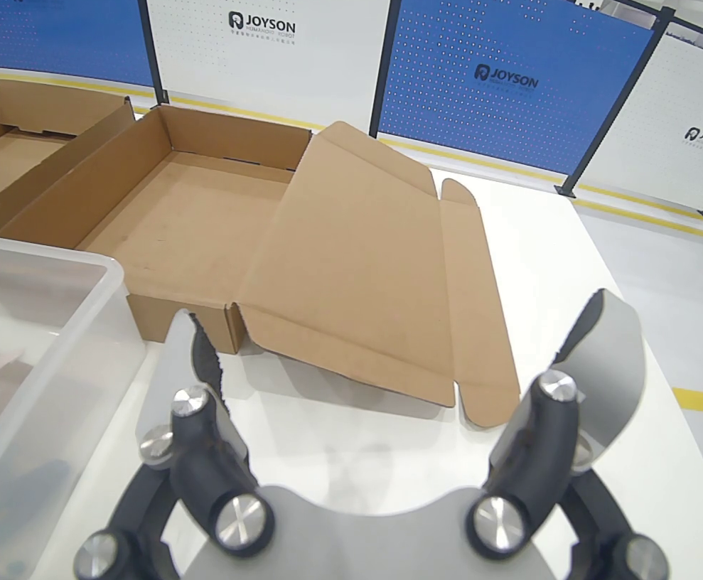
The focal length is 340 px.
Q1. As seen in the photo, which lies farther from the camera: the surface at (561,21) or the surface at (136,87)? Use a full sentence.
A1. Of the surface at (561,21) and the surface at (136,87), the more distant from the viewpoint is the surface at (136,87).

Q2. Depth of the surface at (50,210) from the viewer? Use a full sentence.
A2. The photo places the surface at (50,210) at a depth of 329 millimetres.

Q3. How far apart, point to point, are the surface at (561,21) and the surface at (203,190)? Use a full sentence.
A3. The direct distance between the surface at (561,21) and the surface at (203,190) works out to 2314 millimetres.

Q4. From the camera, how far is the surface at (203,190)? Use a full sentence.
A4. From the lens, the surface at (203,190) is about 456 millimetres away.

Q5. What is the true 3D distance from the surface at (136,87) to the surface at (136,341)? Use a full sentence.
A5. The surface at (136,87) and the surface at (136,341) are 2895 millimetres apart.

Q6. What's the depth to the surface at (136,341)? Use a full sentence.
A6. From the lens, the surface at (136,341) is about 277 millimetres away.

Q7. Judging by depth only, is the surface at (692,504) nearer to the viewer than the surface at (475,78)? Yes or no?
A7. yes

